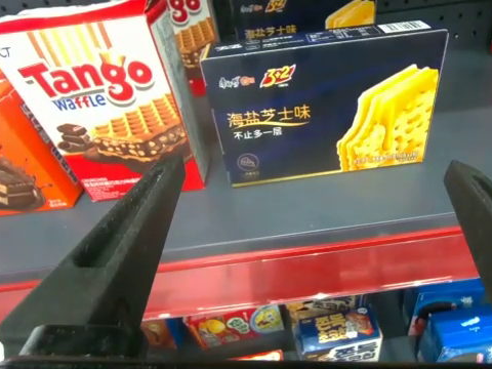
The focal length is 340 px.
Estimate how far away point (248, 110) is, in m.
0.222
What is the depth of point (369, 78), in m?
0.212
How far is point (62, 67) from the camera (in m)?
0.187
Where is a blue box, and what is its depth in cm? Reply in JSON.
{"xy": [323, 107], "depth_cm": 22.2}
